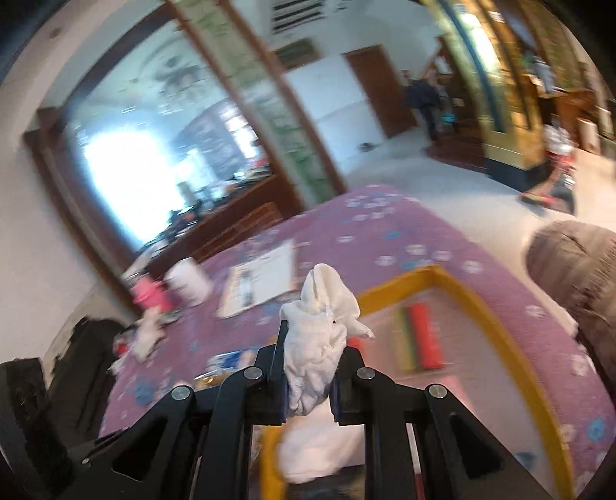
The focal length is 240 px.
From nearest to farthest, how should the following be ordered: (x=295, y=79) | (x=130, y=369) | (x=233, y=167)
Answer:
(x=130, y=369)
(x=233, y=167)
(x=295, y=79)

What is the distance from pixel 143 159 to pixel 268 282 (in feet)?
4.687

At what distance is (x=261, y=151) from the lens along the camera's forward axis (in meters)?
1.088

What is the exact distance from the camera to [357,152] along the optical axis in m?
4.087

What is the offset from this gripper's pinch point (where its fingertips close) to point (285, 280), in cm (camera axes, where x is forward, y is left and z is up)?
(32.8, 3.7, 0.7)

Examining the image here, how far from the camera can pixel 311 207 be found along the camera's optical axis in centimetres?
138.0

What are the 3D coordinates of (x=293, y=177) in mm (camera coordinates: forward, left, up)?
(1283, 62, 502)

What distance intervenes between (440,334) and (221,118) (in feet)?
4.763

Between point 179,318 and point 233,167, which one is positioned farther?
point 233,167

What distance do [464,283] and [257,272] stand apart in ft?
1.400

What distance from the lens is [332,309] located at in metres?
0.110

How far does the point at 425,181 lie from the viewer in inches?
81.03

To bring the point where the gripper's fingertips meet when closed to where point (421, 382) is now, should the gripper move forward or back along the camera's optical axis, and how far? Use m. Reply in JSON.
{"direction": "forward", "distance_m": 0.060}

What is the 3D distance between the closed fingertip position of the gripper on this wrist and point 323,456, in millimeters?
131

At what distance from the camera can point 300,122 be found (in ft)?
3.666

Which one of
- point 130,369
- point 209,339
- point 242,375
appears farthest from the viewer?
point 130,369

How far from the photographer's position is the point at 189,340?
0.468m

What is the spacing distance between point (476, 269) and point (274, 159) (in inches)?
42.28

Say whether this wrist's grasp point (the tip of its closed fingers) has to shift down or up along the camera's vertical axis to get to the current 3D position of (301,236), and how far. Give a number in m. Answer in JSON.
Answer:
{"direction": "up", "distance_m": 0.108}

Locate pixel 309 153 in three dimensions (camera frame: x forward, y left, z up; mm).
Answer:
(1225, -30, 630)

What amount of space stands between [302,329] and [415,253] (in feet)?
0.995

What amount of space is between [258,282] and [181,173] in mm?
1165

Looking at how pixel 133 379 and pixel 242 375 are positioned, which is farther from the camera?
pixel 133 379

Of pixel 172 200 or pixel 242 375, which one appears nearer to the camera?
pixel 242 375

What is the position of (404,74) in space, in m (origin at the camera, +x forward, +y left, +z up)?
(2.048, -1.261, 2.409)

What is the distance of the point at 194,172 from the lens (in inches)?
49.39

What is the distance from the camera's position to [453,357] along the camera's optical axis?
0.187 m
